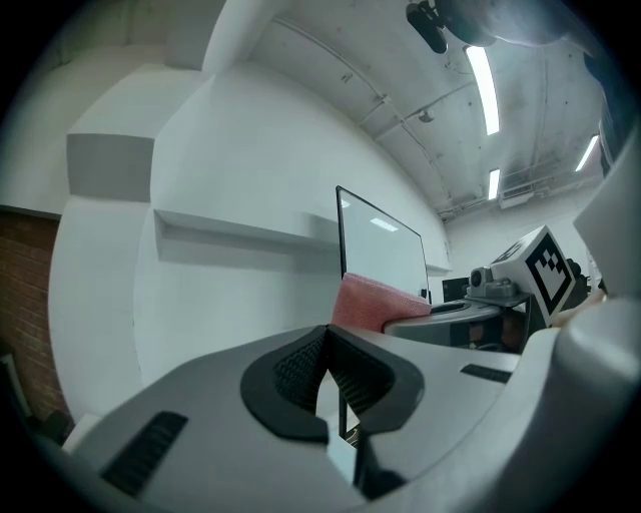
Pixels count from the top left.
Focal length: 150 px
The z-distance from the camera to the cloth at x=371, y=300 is 134 mm.
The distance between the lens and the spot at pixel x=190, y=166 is 428 mm.
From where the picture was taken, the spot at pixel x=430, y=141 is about 1577 mm away.
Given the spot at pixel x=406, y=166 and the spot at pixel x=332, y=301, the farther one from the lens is the spot at pixel x=406, y=166.
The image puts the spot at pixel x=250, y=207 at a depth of 566 mm.
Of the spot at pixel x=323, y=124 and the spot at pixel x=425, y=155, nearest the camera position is the spot at pixel x=323, y=124.
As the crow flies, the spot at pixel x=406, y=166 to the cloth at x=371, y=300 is 2863 mm.
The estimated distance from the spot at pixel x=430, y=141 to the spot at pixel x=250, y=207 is 2521 mm.
